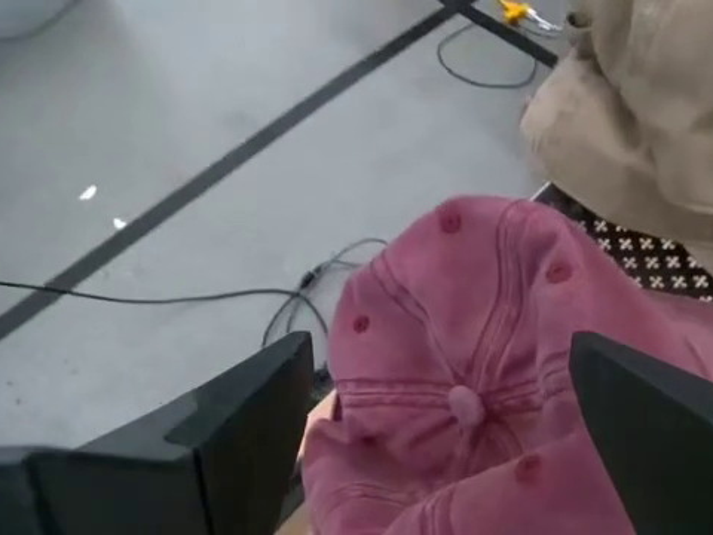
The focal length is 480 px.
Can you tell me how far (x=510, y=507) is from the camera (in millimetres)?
126

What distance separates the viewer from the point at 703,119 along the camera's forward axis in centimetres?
16.5

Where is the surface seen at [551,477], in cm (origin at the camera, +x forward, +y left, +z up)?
(12.2, -5.2, -5.6)

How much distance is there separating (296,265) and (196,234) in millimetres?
319

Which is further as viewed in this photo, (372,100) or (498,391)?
(372,100)

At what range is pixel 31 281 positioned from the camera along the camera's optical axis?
142.8cm

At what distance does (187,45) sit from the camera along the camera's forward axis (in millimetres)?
1843

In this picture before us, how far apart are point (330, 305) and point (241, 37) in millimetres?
1152

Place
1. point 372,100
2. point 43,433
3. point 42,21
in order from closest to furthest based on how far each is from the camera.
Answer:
point 43,433 → point 372,100 → point 42,21

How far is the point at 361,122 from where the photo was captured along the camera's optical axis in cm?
159.0

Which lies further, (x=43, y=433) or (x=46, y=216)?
(x=46, y=216)

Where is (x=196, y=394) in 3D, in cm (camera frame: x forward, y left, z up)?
(7.7, 2.4, -2.0)

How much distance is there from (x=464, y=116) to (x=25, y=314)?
140.8 cm

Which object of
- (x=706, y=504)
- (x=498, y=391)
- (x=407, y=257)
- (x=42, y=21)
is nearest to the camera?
(x=706, y=504)

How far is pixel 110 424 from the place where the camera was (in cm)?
122.7

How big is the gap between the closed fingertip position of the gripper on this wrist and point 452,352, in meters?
0.082

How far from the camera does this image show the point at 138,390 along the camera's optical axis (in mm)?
1256

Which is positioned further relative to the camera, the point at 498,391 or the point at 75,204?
the point at 75,204

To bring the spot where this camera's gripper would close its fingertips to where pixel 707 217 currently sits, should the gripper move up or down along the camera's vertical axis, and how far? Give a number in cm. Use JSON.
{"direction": "up", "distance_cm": 4.2}

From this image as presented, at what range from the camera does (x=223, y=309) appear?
1326 mm

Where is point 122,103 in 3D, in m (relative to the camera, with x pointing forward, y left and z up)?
(1.726, 0.795, 0.562)

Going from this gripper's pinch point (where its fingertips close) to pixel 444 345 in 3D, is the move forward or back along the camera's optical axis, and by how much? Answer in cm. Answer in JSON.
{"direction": "forward", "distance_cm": 8.2}

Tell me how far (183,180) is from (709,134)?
5.065ft

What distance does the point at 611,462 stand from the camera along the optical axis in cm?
8.6

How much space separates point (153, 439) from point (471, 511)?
4.06 inches

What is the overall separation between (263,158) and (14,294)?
0.789 m

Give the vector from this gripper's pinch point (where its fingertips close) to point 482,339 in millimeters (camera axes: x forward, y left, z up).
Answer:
(71, -27, -7)
